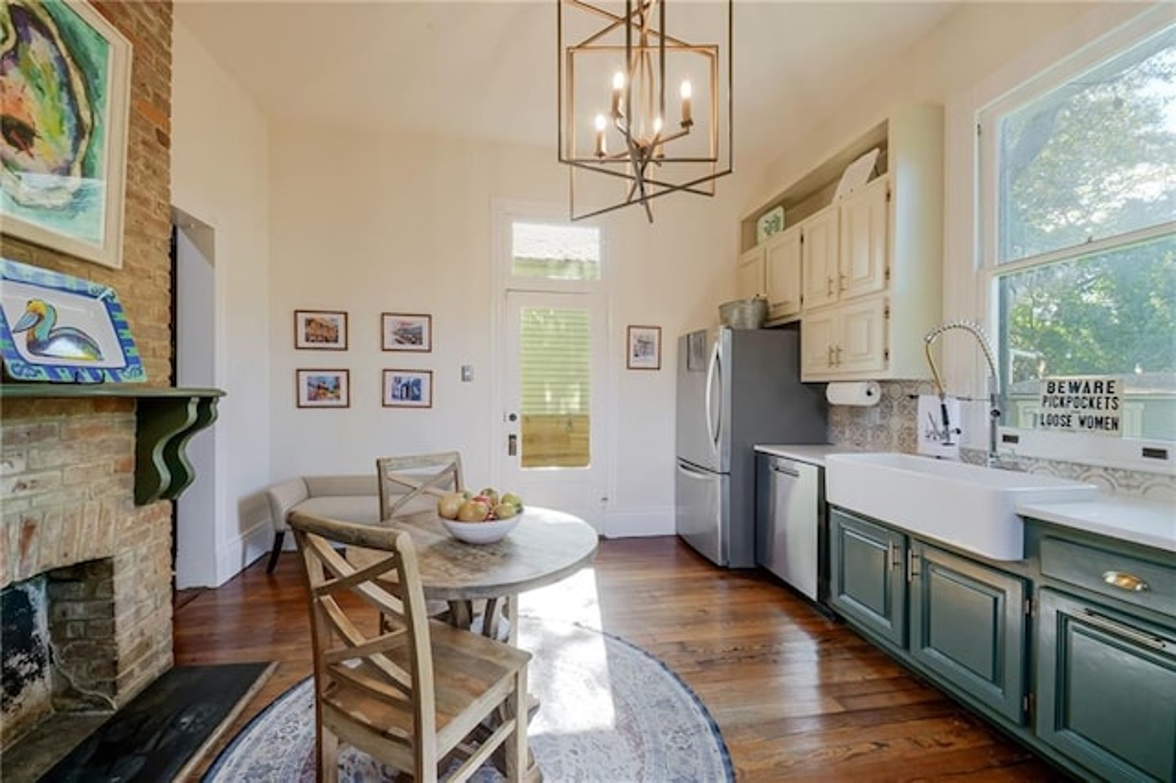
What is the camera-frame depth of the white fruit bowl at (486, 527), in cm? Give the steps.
Edges: (441, 522), (522, 518)
True span parallel to the image plane ~ 27.3 cm
Apparent span = sqrt((522 - 441)**2 + (522 - 518)**2) = 81 px
Focal length ~ 500 px
Depth = focal length * true span / apparent span = 500 * 27.3 / 81 = 168.5 cm
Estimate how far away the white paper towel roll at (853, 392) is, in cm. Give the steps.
Edges: (825, 394), (881, 394)
True span parallel to the image plane ~ 33.4 cm
Apparent span = 881 - 825 = 56 px
Depth = focal length * true span / apparent span = 500 * 33.4 / 56 = 298.2 cm
